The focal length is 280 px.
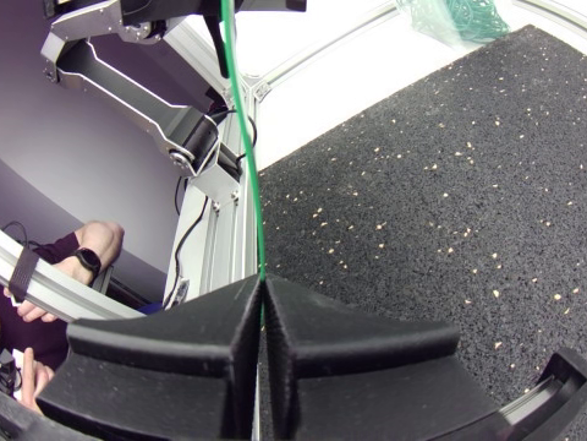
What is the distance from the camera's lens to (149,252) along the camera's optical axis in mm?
1437

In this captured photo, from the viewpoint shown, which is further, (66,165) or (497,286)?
(66,165)

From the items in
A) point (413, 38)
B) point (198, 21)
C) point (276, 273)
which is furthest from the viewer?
point (198, 21)

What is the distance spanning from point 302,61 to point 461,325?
687mm

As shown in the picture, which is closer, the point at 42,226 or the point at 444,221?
the point at 444,221

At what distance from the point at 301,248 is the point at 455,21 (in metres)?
0.408

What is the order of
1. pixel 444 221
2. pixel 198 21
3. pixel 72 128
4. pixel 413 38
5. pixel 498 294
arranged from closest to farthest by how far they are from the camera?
pixel 498 294 → pixel 444 221 → pixel 413 38 → pixel 198 21 → pixel 72 128

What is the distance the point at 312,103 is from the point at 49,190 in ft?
4.403

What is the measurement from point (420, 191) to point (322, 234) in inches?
4.69

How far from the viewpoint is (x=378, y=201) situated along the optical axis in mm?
294

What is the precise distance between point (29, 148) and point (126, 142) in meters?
0.713

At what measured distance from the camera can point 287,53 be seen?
0.652m

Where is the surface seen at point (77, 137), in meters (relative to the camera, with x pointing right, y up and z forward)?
(-1.252, 0.475, 1.212)

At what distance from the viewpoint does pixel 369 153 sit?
0.338 m

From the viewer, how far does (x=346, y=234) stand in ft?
0.970

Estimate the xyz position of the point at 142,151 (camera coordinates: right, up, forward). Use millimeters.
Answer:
(-1026, 469, 1659)

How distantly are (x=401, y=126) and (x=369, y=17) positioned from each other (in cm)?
45.8

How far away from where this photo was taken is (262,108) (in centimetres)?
64.9

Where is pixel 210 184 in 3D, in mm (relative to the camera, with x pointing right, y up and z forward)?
(-127, 55, 413)

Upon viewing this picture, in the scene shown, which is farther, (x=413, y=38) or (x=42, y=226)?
(x=42, y=226)

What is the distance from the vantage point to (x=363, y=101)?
0.422m

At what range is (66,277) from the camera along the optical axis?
154mm

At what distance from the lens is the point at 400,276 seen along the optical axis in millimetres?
236
